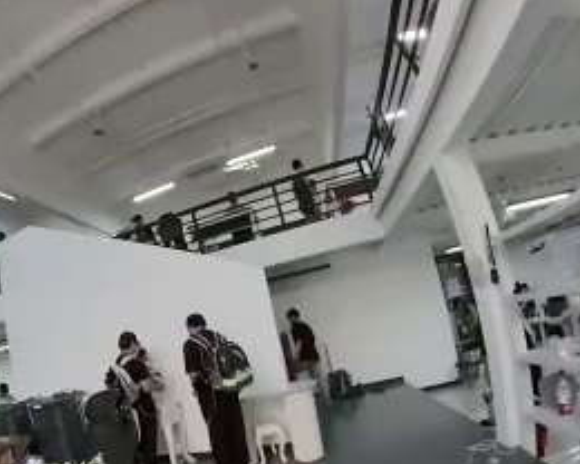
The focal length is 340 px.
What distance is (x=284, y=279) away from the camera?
6.146m

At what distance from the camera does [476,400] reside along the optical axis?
14.463 feet

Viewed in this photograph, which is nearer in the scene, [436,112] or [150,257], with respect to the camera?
[436,112]

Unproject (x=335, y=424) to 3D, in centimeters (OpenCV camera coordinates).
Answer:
(67.5, 227.9, 378.8)

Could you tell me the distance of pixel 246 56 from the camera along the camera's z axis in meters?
6.105

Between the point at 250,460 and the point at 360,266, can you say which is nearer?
the point at 250,460

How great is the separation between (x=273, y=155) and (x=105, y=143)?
400.3 centimetres

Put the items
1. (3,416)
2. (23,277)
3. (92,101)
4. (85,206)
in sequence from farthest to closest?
1. (85,206)
2. (92,101)
3. (23,277)
4. (3,416)

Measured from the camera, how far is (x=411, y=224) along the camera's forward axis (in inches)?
212.20

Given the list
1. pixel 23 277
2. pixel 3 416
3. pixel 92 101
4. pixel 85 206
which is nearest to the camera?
pixel 3 416

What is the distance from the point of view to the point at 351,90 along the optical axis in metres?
7.638

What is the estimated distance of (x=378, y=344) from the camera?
19.003 feet

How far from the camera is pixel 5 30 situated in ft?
11.887

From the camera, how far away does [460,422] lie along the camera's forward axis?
3090 millimetres

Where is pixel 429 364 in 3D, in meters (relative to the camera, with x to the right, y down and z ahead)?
(2.501, 2.130, 5.661)

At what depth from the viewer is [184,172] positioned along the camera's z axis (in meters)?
8.111

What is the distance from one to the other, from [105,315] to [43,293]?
1115 mm

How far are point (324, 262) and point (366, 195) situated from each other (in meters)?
1.288

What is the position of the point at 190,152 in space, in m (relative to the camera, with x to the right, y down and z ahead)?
(-2.250, -1.945, 7.967)

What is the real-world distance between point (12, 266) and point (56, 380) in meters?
1.897

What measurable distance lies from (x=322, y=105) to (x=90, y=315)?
5.680 meters

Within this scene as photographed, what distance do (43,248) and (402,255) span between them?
5.782 m
